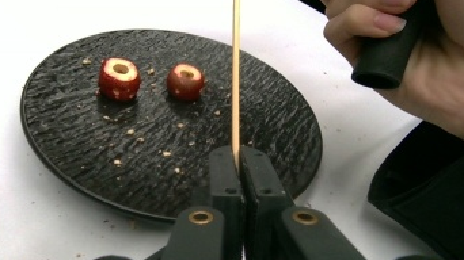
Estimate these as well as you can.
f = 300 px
1. Once the photo is flipped left to right, which side of the frame holds the cored red fruit at (120, 77), left or right?
right
2. If the camera panned right, would the cored red fruit at (120, 77)'s distance from the centre of the view grow?
yes
